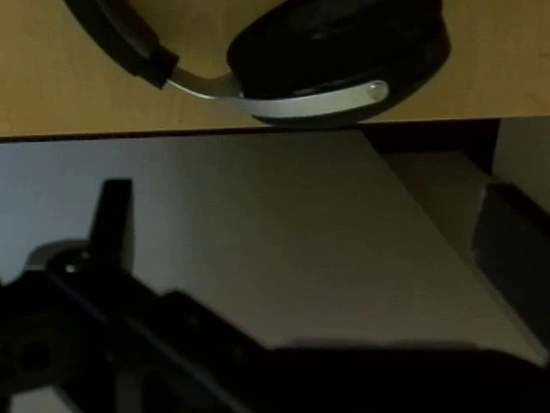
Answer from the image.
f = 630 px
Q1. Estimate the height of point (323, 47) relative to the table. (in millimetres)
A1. 86

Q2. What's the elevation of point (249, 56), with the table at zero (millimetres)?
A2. 60

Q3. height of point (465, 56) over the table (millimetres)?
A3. 0

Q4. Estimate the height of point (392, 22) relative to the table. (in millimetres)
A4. 87

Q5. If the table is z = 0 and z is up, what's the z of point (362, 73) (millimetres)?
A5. 100

